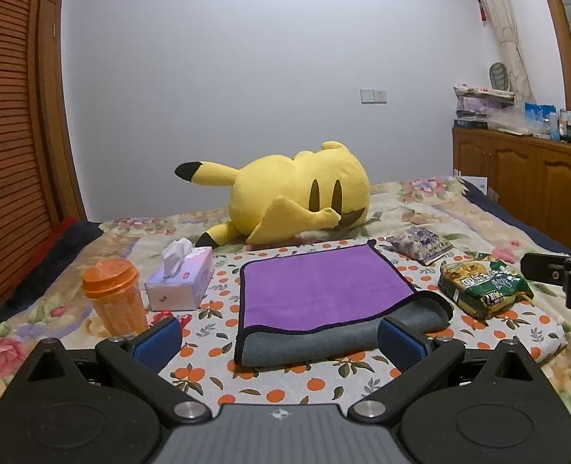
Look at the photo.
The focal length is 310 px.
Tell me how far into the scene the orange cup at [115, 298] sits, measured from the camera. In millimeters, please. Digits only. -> 335
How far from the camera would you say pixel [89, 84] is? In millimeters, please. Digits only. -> 1525
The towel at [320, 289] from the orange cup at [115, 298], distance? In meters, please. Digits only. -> 0.33
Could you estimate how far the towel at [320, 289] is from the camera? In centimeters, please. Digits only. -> 52
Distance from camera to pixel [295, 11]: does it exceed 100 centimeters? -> yep
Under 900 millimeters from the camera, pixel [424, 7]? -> nope
